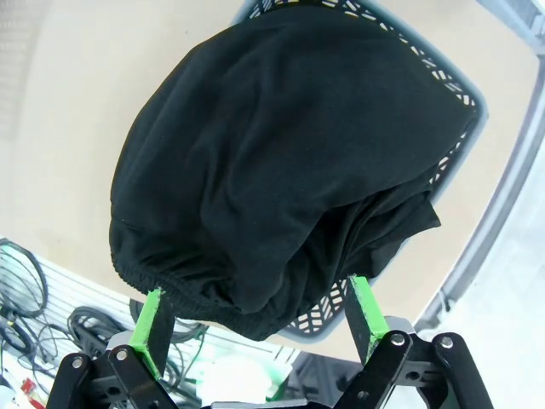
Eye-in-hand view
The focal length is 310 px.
Depth of pixel (208, 392) from the viewer?
Answer: 0.642 m
Which one's nearer, pixel (425, 49) or pixel (494, 31)?
Answer: Pixel (425, 49)
In terms of distance from the camera, does pixel (502, 99) exceed pixel (510, 205)? True or false?
Answer: False
In this picture, how far from the camera is pixel (478, 288)?
Answer: 1.330 m
